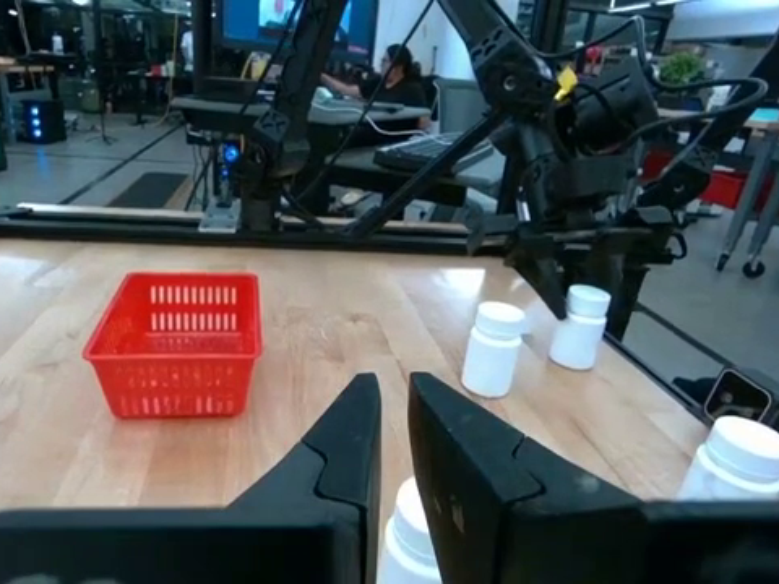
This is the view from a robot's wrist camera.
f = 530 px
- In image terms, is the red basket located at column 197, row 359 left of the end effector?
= yes
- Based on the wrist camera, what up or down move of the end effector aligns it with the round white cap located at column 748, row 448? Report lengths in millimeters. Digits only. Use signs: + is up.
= -113
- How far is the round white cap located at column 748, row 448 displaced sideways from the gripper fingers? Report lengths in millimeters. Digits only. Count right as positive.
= 205
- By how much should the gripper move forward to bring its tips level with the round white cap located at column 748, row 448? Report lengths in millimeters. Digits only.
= 135
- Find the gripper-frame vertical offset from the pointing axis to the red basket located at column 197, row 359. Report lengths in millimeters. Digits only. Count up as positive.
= -99
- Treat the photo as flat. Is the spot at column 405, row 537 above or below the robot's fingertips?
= below
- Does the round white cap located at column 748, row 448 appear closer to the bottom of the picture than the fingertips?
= yes
